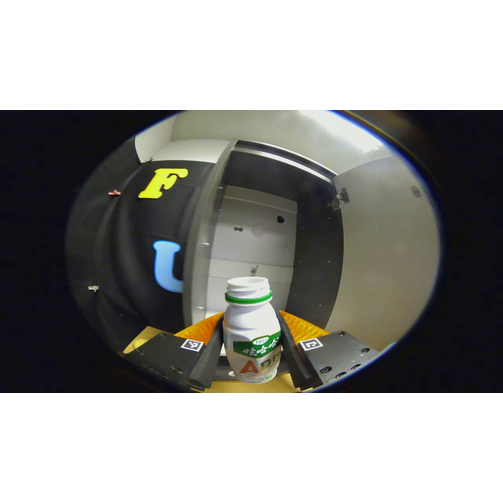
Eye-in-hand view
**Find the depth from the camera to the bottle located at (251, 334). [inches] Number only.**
3.2

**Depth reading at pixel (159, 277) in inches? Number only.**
21.5

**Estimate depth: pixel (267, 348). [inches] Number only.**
3.1

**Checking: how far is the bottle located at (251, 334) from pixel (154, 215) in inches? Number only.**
31.8

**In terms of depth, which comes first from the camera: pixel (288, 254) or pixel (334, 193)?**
pixel (334, 193)

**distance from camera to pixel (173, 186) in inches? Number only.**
23.7

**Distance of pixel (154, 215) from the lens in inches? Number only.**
21.8

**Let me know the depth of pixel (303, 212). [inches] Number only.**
21.0

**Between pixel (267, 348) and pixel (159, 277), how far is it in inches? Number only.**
27.3

